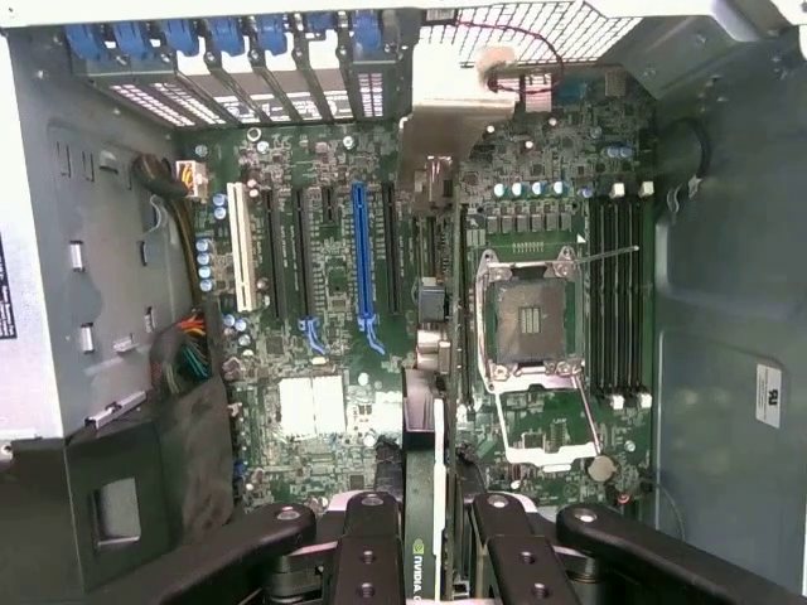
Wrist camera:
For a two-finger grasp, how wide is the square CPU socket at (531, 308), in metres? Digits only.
0.047
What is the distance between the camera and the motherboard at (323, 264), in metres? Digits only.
0.346
